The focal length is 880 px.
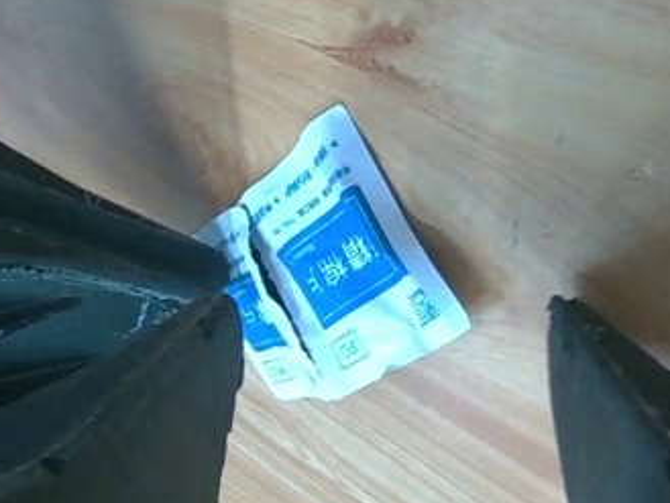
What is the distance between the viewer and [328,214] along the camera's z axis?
17.7 cm

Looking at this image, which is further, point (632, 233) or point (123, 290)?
point (123, 290)

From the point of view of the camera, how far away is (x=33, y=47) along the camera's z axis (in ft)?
0.785

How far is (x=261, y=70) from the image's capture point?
0.174 metres

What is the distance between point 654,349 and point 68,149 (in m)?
0.178

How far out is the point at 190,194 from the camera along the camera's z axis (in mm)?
218

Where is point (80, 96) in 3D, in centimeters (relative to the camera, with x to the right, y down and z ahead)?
(-6.5, -4.0, 23.4)

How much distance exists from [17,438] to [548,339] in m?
0.090

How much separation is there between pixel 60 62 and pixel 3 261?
0.077m

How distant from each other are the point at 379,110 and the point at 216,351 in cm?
5.2

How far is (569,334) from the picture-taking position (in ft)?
0.422

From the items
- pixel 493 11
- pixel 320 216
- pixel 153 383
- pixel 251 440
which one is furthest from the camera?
pixel 251 440

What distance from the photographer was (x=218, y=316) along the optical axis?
0.134m

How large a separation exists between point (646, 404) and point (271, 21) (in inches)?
4.11

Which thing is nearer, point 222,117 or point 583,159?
point 583,159

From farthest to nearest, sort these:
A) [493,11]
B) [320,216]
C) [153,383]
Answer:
1. [320,216]
2. [493,11]
3. [153,383]

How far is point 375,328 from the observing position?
181mm

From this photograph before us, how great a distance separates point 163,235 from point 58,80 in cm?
6.3

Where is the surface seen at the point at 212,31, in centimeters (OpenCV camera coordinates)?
(-2.4, -4.5, 17.9)

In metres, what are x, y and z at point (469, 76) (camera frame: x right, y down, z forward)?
(0.022, -0.028, 0.136)

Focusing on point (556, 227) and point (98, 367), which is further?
point (556, 227)

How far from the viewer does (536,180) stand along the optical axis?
0.137 meters

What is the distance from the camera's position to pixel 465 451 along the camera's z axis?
7.48 inches
